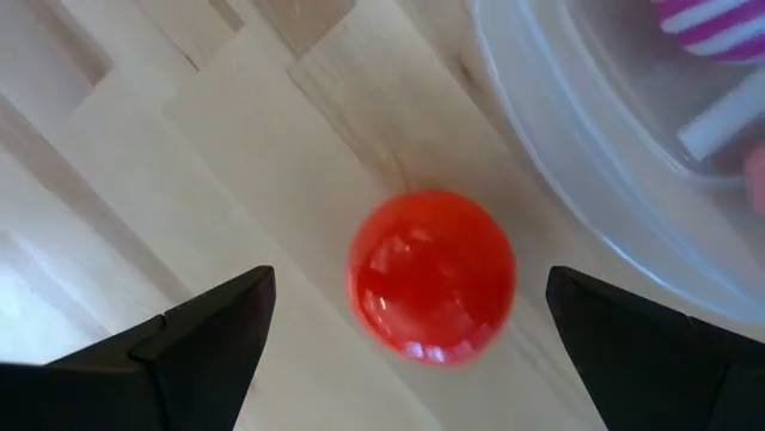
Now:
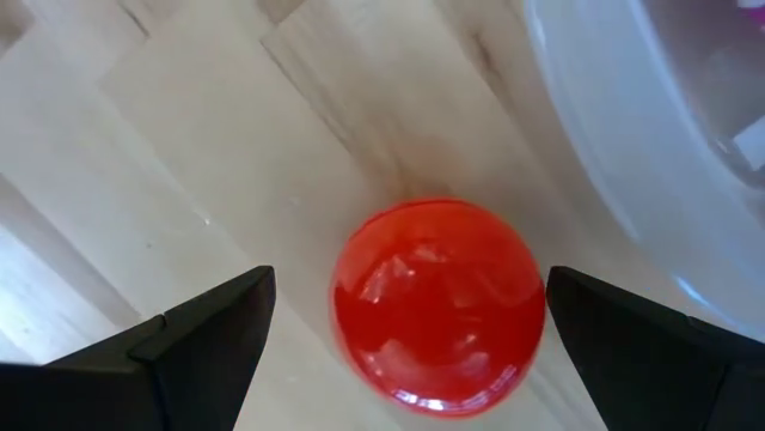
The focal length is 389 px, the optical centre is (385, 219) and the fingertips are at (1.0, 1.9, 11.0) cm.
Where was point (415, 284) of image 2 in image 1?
[412, 258]
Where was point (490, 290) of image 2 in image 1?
[471, 262]
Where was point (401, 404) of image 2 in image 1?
[402, 355]
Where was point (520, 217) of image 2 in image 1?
[498, 202]
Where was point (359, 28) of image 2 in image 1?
[364, 57]
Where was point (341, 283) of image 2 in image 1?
[351, 258]
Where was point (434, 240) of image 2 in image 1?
[426, 223]
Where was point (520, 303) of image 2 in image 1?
[494, 272]
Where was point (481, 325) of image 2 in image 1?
[464, 289]
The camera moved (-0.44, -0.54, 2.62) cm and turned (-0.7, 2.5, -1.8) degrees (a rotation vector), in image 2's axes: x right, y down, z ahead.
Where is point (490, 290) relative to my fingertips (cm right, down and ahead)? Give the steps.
Match in image 1: (471, 262)
Lens distortion: small
With the camera's turn undone = (471, 262) rotated by (0.7, -2.5, 1.8) degrees = (452, 259)
Shift in x = 452 - 490 = -38 px
Pixels from centre = 452 - 385 = 67 px
Depth = (focal length * move right - pixels from centre * move ahead) / shift = (389 * (-0.44) - 67 * 2.62) / (-38) = (-171.16 - 175.54) / (-38) = -346.7 / (-38) = 9.1 cm
Right of the camera = (x - centre x) * depth / focal length = (490 - 385) * 9.1 / 389 = 2.5 cm
Down from the camera = (y - centre y) * depth / focal length = (290 - 219) * 9.1 / 389 = 1.7 cm
Offset = (right, down, depth) - fingertips = (2.5, 1.7, 9.1) - (1.0, 1.9, 11.0) = (1.5, -0.2, -1.9) cm
Is that point where the fingertips would close? yes
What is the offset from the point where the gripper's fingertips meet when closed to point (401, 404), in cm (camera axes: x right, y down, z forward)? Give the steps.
Match in image 1: (402, 355)
Lens distortion: small
With the camera's turn undone = (402, 355) rotated by (0.7, -2.5, 1.8) degrees = (381, 350)
Shift in y = 350 - 404 = -54 px
Pixels from centre = 350 - 219 = 131 px
Depth = (focal length * move down - pixels from centre * move ahead) / shift = (389 * (-0.54) - 131 * 2.62) / (-54) = (-210.06 - 343.22) / (-54) = -553.28 / (-54) = 10.2 cm
Right of the camera = (x - centre x) * depth / focal length = (401 - 385) * 10.2 / 389 = 0.4 cm
Down from the camera = (y - centre y) * depth / focal length = (404 - 219) * 10.2 / 389 = 4.9 cm
Offset = (right, down, depth) - fingertips = (0.4, 4.9, 10.2) - (1.0, 1.9, 11.0) = (-0.6, 3.0, -0.8) cm
Is that point where the fingertips would close? no
